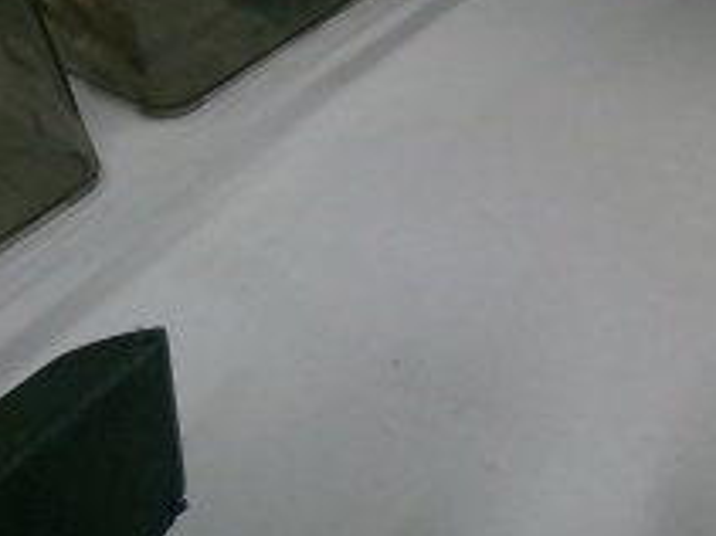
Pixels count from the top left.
Q: Does the camera see the spot at pixel 531,293 at a greater distance than the spot at pixel 653,93? Yes or no?
A: No.
Q: Does the camera see the spot at pixel 239,239 from a shorter distance than the spot at pixel 510,395? Yes or no?
A: No.
Q: For this image, determine the depth of the spot at pixel 303,374. A rough figure will do. Spell it out.
A: Sixteen centimetres.
